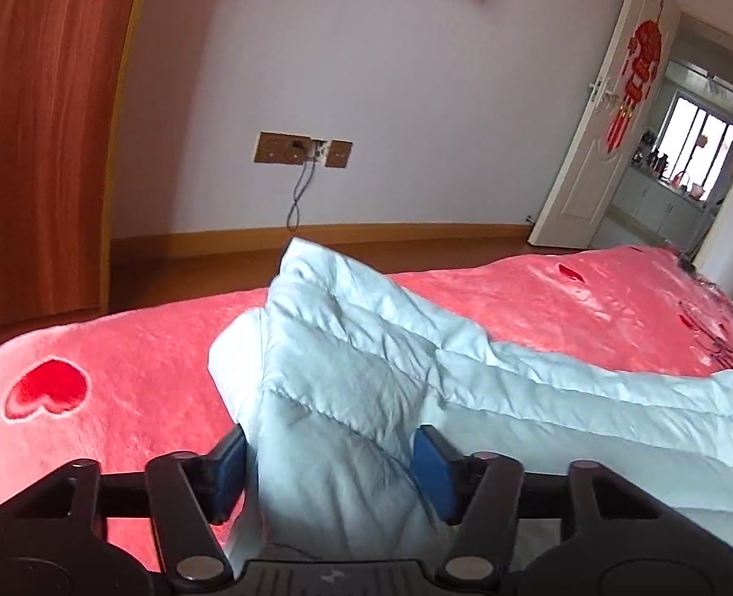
Query: Taking depth into account, what's the distance between point x=100, y=216 and point x=236, y=69? (in inches)
Result: roughly 22.0 inches
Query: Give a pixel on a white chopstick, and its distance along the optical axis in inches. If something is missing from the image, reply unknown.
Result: unknown
